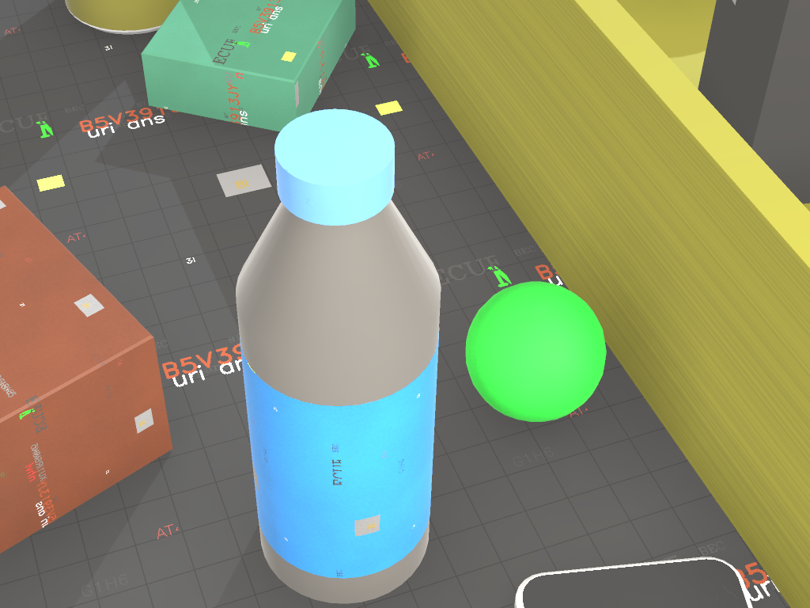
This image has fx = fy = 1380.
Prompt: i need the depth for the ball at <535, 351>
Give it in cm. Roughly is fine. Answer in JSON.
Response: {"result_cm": 46}

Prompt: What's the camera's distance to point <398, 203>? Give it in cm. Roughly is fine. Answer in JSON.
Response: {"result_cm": 58}

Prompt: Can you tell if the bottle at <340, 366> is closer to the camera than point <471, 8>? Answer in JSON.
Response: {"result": true}

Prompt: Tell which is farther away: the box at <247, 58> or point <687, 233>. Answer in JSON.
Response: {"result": "box at <247, 58>"}

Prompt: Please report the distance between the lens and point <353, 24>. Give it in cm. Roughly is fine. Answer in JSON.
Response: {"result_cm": 66}

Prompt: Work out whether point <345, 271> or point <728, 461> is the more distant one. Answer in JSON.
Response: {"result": "point <728, 461>"}

